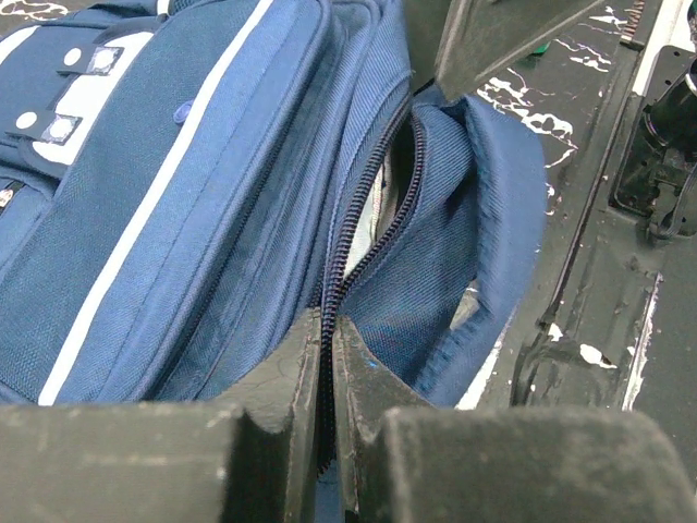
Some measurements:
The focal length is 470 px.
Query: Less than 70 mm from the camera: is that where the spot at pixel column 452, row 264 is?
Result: Nope.
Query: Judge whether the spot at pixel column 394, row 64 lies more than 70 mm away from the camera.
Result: Yep.
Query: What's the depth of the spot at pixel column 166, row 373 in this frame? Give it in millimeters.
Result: 175 mm or so.
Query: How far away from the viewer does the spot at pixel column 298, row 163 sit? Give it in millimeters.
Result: I'd estimate 193 mm.
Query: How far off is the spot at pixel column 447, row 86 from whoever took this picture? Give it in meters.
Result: Looks like 0.169 m.
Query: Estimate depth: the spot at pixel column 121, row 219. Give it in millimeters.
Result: About 218 mm from the camera.
